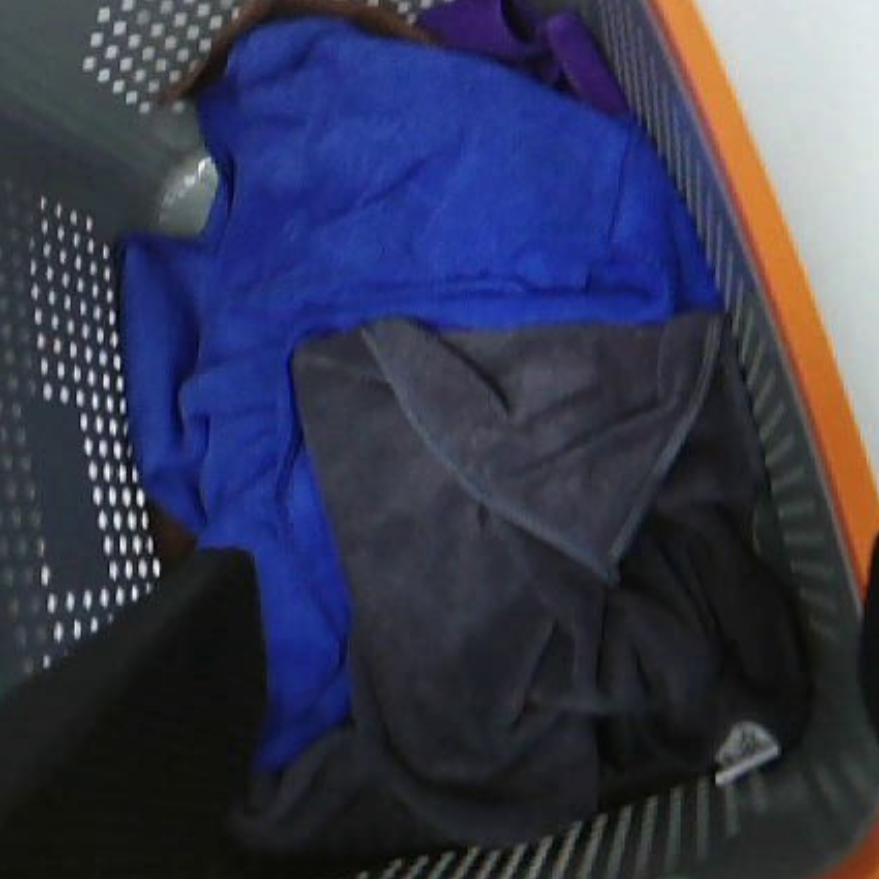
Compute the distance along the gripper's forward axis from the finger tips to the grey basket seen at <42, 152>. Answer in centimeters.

32.8 cm

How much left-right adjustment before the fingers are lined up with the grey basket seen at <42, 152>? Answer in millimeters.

207 mm left

